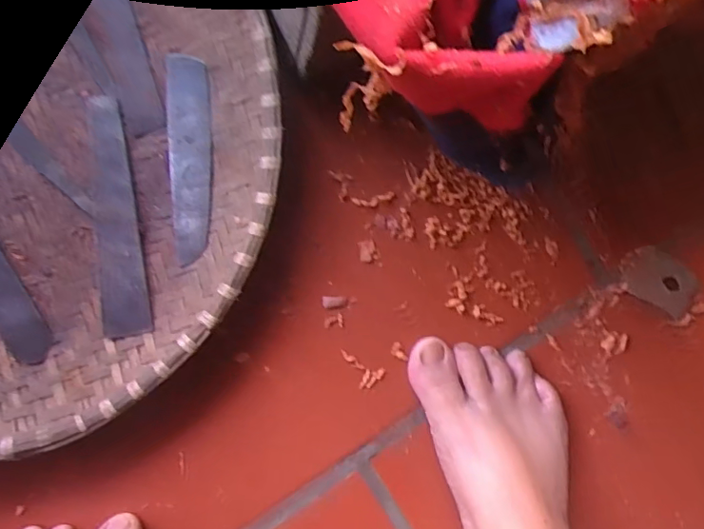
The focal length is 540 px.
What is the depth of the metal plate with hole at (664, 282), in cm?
34.5
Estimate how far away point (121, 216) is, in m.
0.284
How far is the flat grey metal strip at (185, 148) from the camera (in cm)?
29.0
